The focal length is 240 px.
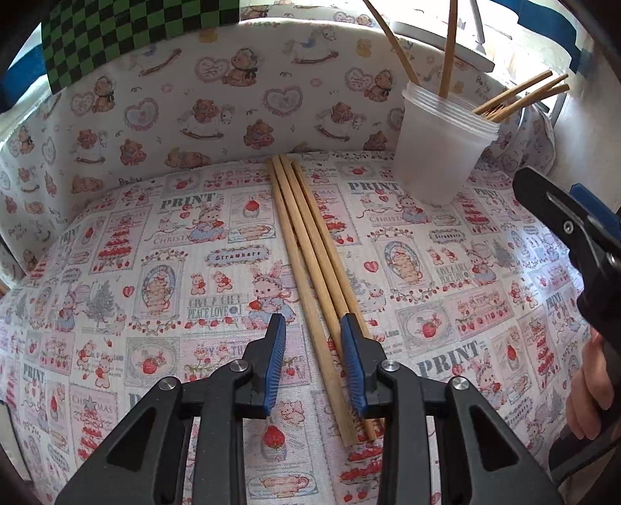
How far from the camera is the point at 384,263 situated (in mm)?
165

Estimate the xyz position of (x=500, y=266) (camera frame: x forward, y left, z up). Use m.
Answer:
(0.172, -0.181, -0.006)

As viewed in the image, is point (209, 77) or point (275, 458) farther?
point (209, 77)

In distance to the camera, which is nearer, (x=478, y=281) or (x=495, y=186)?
(x=478, y=281)

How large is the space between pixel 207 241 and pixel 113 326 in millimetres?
96

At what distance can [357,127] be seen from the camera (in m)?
0.223

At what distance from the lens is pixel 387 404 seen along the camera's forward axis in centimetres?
6.2

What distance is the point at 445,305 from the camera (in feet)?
0.485

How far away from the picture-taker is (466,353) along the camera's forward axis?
0.126 m

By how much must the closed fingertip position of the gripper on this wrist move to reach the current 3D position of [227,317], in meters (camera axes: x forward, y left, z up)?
(0.004, 0.049, 0.000)

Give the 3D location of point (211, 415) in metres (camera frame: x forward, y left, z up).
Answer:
(0.049, 0.026, -0.041)

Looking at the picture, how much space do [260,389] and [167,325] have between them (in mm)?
95

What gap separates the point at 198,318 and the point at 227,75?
191 mm

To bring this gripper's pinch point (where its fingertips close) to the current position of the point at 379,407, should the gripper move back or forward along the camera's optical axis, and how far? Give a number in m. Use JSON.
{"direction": "back", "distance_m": 0.068}

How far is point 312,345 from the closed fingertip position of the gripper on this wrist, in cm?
1.4

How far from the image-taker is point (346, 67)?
0.163 m

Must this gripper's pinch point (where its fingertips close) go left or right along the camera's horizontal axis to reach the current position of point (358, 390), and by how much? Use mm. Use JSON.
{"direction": "right", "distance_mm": 17}

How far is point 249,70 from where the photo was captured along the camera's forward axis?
0.149 meters

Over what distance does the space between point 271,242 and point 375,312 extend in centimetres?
8.6

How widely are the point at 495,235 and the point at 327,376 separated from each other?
22.2cm

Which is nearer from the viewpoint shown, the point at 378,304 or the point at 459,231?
the point at 378,304

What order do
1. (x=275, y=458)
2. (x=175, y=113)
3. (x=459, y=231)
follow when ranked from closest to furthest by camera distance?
(x=275, y=458) < (x=175, y=113) < (x=459, y=231)

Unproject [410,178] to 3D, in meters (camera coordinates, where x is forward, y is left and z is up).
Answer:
(0.206, -0.098, 0.078)

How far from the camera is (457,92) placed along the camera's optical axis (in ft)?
0.615

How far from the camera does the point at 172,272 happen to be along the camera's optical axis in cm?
14.9

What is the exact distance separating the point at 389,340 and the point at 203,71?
0.804ft

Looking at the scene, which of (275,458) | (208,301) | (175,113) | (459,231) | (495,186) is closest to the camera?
(275,458)
